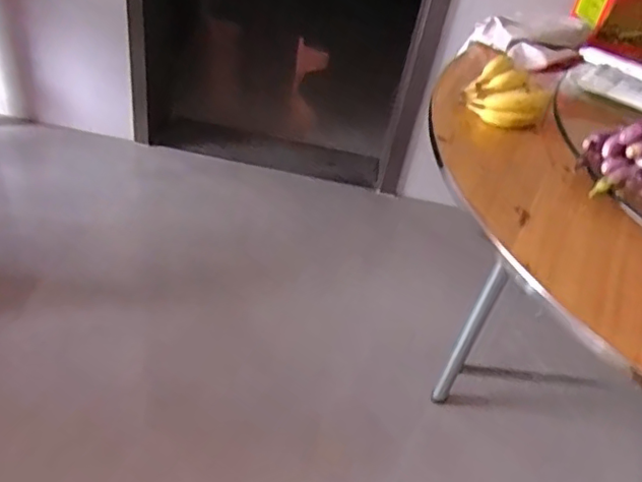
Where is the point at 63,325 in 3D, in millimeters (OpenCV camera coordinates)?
(-712, 235, 1666)

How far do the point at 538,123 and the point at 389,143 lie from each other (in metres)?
1.022

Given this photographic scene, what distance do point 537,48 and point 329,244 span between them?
0.827m

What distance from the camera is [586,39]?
5.278 feet

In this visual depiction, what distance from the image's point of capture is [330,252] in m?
1.931

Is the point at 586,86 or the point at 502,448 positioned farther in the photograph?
the point at 502,448

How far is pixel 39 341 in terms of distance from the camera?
162.2 cm

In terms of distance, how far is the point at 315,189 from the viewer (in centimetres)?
208.4

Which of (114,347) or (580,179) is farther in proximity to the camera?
(114,347)

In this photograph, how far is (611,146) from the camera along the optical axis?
3.509 ft

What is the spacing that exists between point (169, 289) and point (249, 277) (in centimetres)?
26.7

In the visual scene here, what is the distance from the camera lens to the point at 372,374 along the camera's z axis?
67.65 inches

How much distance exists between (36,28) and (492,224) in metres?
2.048

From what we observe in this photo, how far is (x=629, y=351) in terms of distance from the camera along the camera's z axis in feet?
2.682

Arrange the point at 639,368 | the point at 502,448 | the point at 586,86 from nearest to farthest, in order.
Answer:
the point at 639,368 → the point at 586,86 → the point at 502,448

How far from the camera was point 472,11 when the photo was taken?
6.095ft

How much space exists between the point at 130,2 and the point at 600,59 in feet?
4.979

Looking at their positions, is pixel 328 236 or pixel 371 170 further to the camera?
pixel 371 170

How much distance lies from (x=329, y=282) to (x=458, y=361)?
534 millimetres

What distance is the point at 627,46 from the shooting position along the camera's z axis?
1642 mm

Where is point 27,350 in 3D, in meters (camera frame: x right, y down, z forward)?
(-0.781, 0.291, 1.605)

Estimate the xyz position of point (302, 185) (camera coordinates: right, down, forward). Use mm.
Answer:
(-66, -194, 2109)

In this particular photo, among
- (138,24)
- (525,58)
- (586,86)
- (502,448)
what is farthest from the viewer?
(138,24)
